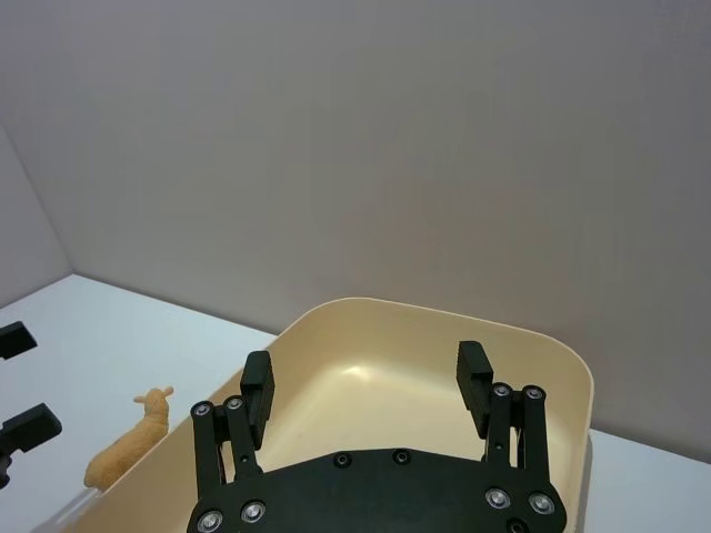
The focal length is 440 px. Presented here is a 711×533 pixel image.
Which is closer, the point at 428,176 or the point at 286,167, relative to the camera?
the point at 428,176

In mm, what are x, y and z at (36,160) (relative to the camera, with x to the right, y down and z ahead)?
(-484, -160, 650)

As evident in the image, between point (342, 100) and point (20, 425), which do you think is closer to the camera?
point (20, 425)

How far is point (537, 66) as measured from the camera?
27.0 cm

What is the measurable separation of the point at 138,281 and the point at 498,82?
59.8 cm

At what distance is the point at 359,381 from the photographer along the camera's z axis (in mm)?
437

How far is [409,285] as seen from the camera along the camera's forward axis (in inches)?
15.78

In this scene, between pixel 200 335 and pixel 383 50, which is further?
pixel 200 335

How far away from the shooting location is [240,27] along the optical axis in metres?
0.362

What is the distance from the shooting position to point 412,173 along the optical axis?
34.8cm

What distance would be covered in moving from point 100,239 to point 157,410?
0.410 meters

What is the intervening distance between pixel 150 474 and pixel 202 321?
1.021ft

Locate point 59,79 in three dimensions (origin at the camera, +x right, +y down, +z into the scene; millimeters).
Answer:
(-361, -227, 523)

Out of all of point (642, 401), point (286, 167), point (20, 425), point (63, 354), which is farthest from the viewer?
point (63, 354)

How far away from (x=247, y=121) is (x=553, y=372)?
34.4cm

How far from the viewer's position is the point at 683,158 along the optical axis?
0.836 ft

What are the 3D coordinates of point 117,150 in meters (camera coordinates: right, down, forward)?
(-0.297, -0.143, 0.534)

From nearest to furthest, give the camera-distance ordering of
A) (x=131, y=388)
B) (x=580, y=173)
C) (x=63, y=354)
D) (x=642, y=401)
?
(x=580, y=173)
(x=642, y=401)
(x=131, y=388)
(x=63, y=354)

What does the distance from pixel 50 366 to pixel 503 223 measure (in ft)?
1.857

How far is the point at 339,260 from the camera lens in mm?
431

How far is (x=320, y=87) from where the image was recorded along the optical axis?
0.353 metres

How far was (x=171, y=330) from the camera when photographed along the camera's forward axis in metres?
0.585

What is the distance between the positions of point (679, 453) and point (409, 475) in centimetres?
33.9
